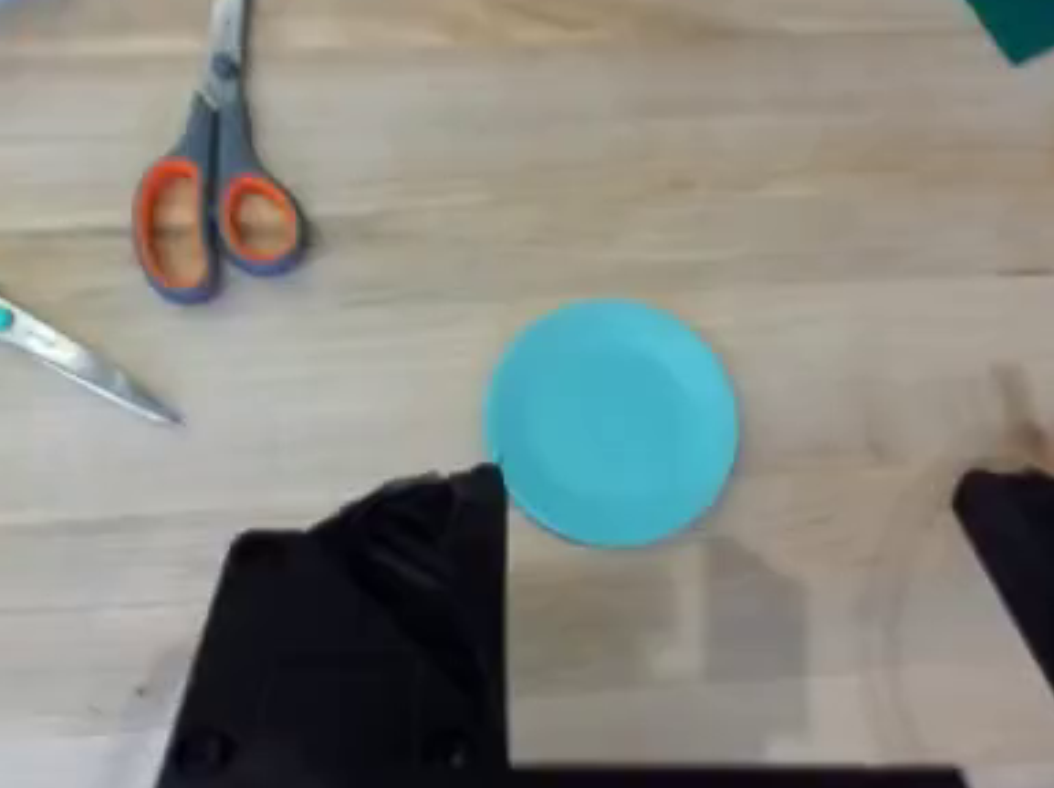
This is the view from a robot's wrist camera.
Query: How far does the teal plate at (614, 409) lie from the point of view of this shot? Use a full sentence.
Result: The z-distance from the camera to the teal plate at (614, 409) is 0.454 m.
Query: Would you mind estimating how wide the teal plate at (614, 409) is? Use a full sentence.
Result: A grasp on the teal plate at (614, 409) requires a jaw opening of about 0.114 m.
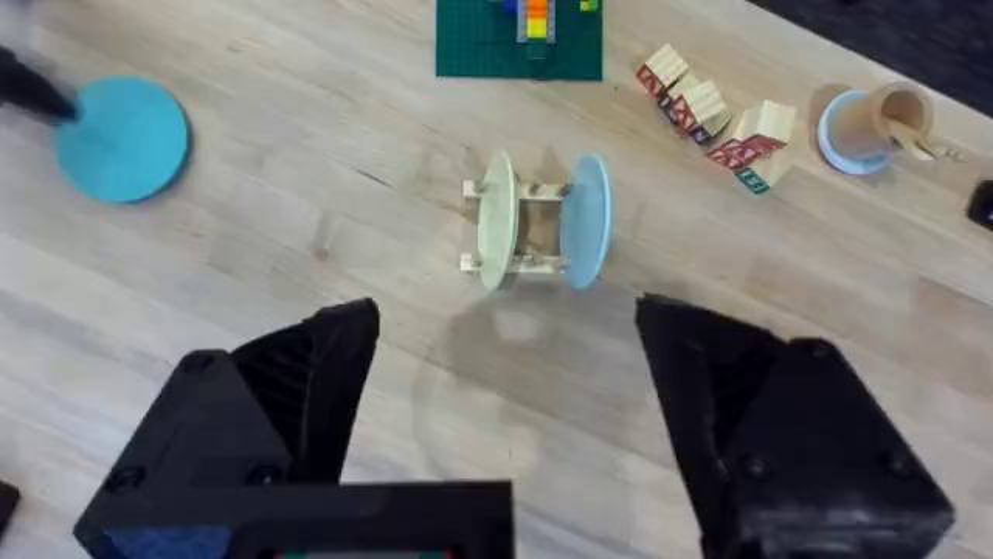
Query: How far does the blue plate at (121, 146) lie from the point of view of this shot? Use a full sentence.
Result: The z-distance from the camera to the blue plate at (121, 146) is 0.511 m.
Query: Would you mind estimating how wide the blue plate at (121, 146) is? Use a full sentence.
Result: A grasp on the blue plate at (121, 146) requires a jaw opening of about 0.104 m.
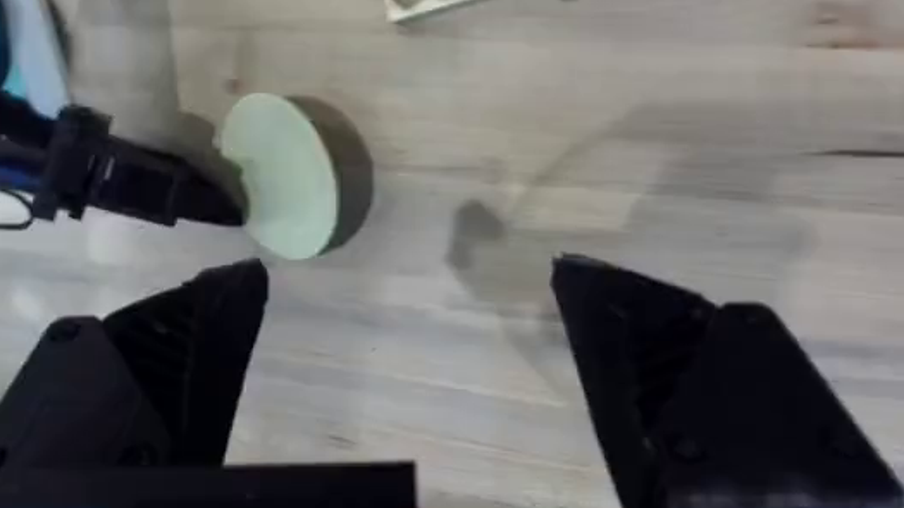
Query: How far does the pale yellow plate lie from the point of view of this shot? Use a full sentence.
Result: The z-distance from the camera to the pale yellow plate is 0.437 m.
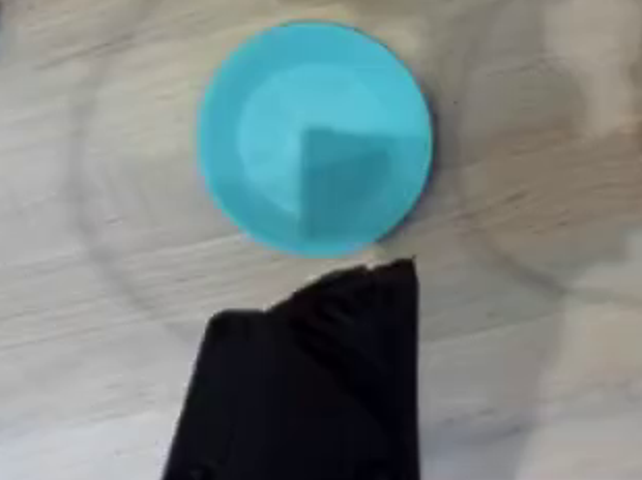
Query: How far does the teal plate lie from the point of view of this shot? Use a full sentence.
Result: The z-distance from the camera to the teal plate is 0.373 m.
